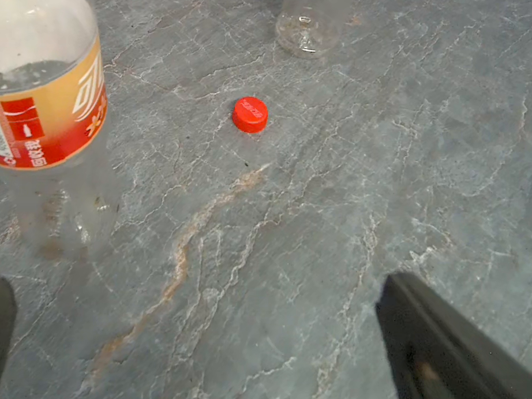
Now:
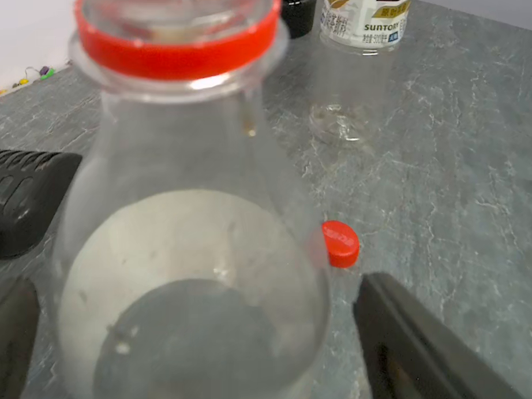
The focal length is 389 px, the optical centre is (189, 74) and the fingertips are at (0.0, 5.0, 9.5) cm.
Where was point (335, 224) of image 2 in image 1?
[254, 100]
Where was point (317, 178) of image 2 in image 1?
[263, 67]
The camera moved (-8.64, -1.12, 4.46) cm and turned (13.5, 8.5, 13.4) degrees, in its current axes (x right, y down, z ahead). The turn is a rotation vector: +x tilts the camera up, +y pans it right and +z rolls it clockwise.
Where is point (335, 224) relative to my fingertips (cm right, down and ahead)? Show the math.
Same point in image 1: (254, 100)
Lens distortion: small
Corrected for the turn = (254, 100) rotated by (-13.5, -8.5, -13.4) degrees = (213, 184)
Shift in x = 213 - 335 = -122 px
Pixels from centre = 213 - 189 = 24 px
Depth = (focal length * move right - pixels from centre * move ahead) / shift = (389 * (-8.64) - 24 * 4.46) / (-122) = (-3360.96 - 107.04) / (-122) = -3468 / (-122) = 28.4 cm
Right of the camera: about 10.7 cm
Down from the camera: about 10.3 cm
From the fingertips = (right, down, depth) - fingertips = (10.7, 10.3, 28.4) - (0.0, 5.0, 9.5) = (10.7, 5.3, 18.9) cm
Between the fingers? no
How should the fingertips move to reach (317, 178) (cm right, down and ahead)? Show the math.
Same point in image 1: (263, 67)
Lens distortion: small
Corrected for the turn = (263, 67) rotated by (-13.5, -8.5, -13.4) degrees = (213, 148)
Shift in x = 213 - 317 = -104 px
Pixels from centre = 213 - 189 = 24 px
Depth = (focal length * move right - pixels from centre * move ahead) / shift = (389 * (-8.64) - 24 * 4.46) / (-104) = (-3360.96 - 107.04) / (-104) = -3468 / (-104) = 33.3 cm
Right of the camera: about 11.0 cm
Down from the camera: about 8.4 cm
From the fingertips = (right, down, depth) - fingertips = (11.0, 8.4, 33.3) - (0.0, 5.0, 9.5) = (11.0, 3.4, 23.8) cm
Between the fingers? no
